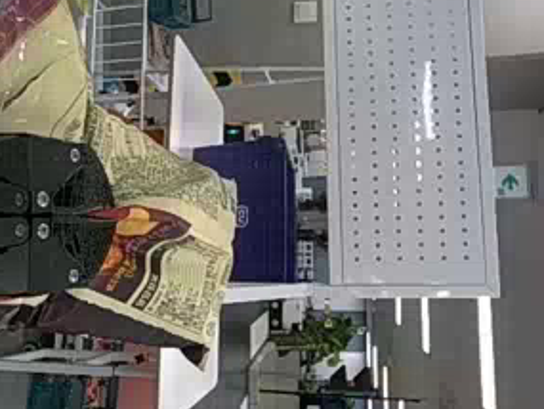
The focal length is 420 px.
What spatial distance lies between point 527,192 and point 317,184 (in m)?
9.780

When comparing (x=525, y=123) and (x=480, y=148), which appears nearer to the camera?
(x=480, y=148)

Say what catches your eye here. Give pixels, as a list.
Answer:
- bag (163, 230)

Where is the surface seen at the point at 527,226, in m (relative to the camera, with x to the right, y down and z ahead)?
(1.782, 0.154, 2.951)

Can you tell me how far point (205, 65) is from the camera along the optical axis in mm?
2405

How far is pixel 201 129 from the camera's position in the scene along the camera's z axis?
5.142 feet

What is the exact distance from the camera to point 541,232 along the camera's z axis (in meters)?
2.832

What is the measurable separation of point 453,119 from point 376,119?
8.9 cm

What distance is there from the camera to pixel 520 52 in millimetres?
2123

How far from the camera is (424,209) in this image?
49.3 centimetres

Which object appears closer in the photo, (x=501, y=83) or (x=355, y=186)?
(x=355, y=186)

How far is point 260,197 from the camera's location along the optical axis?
135.4cm

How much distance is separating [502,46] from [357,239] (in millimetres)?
2126

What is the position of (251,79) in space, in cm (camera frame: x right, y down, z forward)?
(-12.3, -71.7, 238.7)

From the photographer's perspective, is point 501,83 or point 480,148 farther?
point 501,83

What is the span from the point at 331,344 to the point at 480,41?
7859 millimetres

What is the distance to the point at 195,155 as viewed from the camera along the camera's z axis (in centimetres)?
144.5

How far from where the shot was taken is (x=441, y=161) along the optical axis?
499 mm
